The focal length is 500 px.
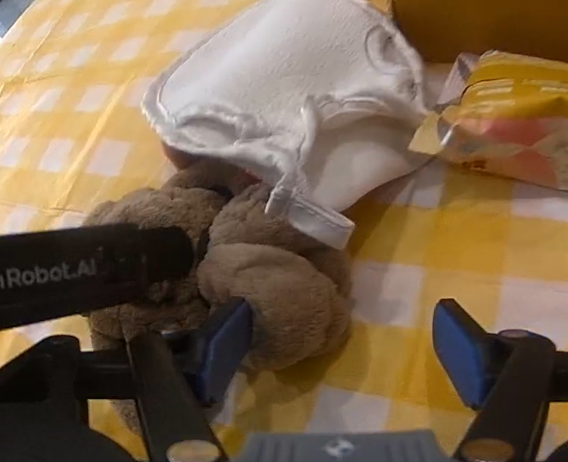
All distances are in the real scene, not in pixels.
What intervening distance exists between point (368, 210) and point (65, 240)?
5.62 inches

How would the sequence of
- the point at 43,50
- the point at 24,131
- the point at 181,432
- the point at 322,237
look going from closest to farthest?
the point at 181,432
the point at 322,237
the point at 24,131
the point at 43,50

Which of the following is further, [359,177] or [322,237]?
[359,177]

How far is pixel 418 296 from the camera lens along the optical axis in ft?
0.637

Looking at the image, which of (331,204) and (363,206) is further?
(363,206)

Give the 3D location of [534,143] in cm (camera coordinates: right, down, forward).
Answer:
(9.6, -3.3, 17.4)

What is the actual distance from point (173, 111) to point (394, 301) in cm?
12.4

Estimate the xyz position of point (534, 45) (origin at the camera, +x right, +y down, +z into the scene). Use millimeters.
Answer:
(121, -90, 210)

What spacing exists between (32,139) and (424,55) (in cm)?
30.3

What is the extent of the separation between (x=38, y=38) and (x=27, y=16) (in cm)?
10.5

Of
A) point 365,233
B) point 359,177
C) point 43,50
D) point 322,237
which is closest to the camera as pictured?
point 322,237

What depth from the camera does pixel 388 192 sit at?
223mm

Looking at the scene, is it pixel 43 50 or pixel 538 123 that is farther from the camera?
pixel 43 50

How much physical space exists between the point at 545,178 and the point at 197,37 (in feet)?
0.873

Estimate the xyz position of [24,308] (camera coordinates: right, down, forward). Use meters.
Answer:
(-0.058, 0.018, 0.101)

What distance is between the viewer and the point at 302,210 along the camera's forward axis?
0.527ft

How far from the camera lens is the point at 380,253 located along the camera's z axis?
209 mm

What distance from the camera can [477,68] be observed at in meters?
0.202

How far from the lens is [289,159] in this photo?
6.44 inches

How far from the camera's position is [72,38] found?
44.0cm

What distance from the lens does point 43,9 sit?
527 millimetres

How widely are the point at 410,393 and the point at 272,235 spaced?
0.255 ft

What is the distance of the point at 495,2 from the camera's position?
0.659 ft
